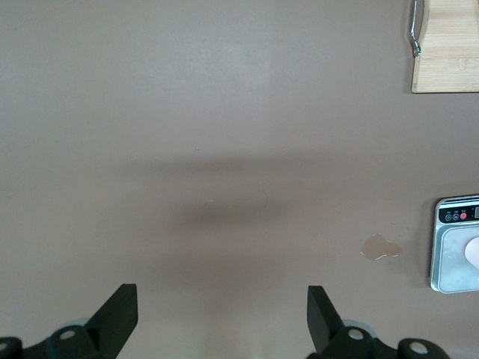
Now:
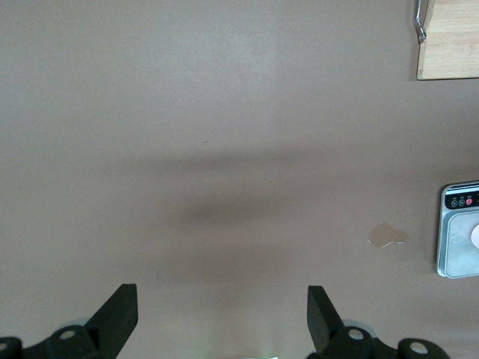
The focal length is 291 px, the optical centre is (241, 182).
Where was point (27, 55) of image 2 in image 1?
[24, 61]
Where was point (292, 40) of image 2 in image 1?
[286, 51]
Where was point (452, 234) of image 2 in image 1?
[446, 248]
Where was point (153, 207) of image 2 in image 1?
[145, 213]
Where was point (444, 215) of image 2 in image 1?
[437, 229]
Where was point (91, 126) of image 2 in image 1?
[86, 132]
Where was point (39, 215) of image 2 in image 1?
[32, 218]
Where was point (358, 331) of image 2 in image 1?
on the gripper
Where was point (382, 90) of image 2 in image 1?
[377, 102]
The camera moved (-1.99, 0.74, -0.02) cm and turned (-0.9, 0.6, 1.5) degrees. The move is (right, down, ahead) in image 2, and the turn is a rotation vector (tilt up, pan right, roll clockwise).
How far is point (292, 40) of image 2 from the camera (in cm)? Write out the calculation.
In image 1: (286, 51)
Lens distortion: small
With the camera's turn undone = (286, 51) rotated by (0.9, -0.6, -1.5) degrees = (280, 45)
Shift in x = 280 - 292 = -12 px
Pixels from centre = 280 - 241 = 39 px
Depth = (focal length × move right - pixels from centre × move ahead) / shift = (291 × (-1.99) - 39 × (-0.02)) / (-12) = (-579.09 - (-0.78)) / (-12) = -578.31 / (-12) = 48.2 cm
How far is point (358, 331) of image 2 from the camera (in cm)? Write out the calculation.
In image 1: it moves with the camera, so can't triangulate
Estimated depth ≈ 10.4 cm
